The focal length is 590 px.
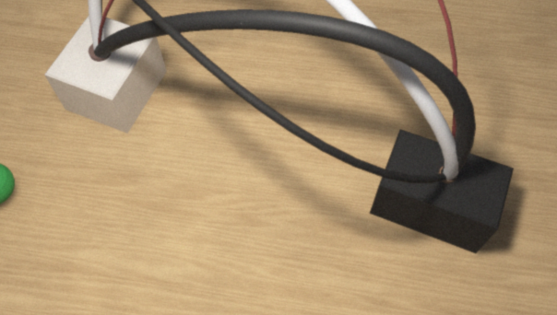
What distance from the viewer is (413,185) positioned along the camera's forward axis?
0.510 meters

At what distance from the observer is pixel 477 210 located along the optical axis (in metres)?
0.499

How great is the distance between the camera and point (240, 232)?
56.3cm

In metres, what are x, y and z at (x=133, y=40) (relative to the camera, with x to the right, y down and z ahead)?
(-0.120, -0.097, 0.483)

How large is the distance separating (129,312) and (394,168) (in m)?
0.269

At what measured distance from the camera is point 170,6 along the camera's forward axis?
0.695m

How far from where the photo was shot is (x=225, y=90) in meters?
0.639

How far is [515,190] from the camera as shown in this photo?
1.910ft

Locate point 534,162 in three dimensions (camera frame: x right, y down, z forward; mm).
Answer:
(257, 5, 596)

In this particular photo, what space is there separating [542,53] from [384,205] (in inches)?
11.03

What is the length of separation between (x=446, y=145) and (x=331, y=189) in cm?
15.5

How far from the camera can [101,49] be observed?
0.540 m

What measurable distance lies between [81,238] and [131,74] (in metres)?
0.166

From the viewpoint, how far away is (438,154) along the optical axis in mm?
524

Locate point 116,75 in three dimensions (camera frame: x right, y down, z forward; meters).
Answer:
(-0.157, -0.080, 0.567)

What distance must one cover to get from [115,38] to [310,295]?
285 mm

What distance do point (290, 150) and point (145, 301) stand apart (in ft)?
0.668

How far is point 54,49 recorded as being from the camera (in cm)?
66.7
